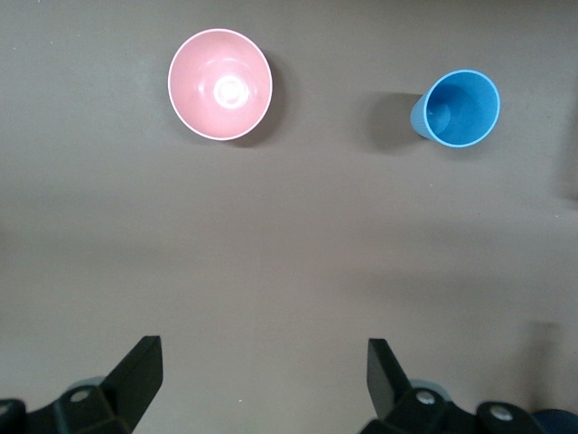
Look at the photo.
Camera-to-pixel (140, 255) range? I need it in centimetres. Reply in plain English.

It's roughly 55.5 cm from the lens.

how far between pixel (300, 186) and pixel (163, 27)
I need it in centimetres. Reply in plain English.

About 29.5 cm apart.

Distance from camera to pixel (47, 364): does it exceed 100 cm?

Nope

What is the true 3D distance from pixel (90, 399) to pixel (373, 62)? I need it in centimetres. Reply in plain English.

About 49.2 cm apart.

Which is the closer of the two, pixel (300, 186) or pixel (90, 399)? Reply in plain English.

Pixel (90, 399) is closer to the camera.

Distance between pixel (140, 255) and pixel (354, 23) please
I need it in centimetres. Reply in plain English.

It comes to 46.6 cm.

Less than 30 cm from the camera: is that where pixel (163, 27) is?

Nope

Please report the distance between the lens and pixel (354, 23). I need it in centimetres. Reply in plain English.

The camera is 47.0 cm from pixel (354, 23).

